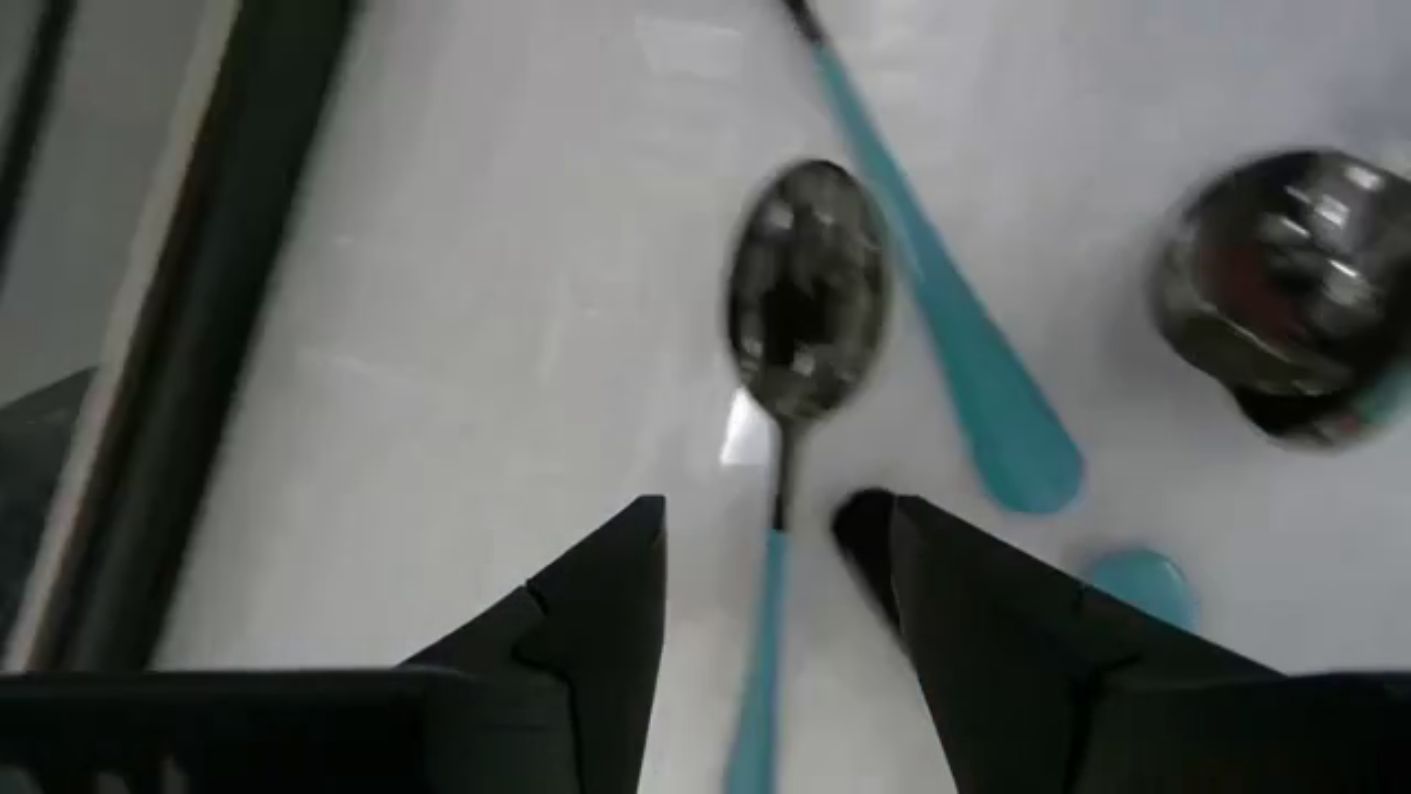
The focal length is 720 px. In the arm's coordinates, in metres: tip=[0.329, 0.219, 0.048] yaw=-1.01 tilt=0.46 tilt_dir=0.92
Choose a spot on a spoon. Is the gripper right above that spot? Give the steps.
Spoon: at (810, 287)
Going straight down, the gripper lands at: (798, 508)
Error right in the image ≈ 0.004 m
Error up in the image ≈ 0.047 m
Image right, in the arm's axes = (cos(yaw), sin(yaw)) = (cos(-1.01), sin(-1.01)) = (0.532, -0.847)
Image up, in the arm's axes = (-sin(yaw), cos(yaw)) = (0.847, 0.532)
Move = error right · image right + error up · image up = 0.004 · (0.532, -0.847) + 0.047 · (0.847, 0.532) = (0.042, 0.022) m
Target = tip + move = (0.329, 0.219) + (0.042, 0.022) = (0.371, 0.241) m
Distance to move = √(0.042² + 0.022²) = 0.047 m
Lined up (within 0.02 m)? 0.047 ≥ 0.02, so no
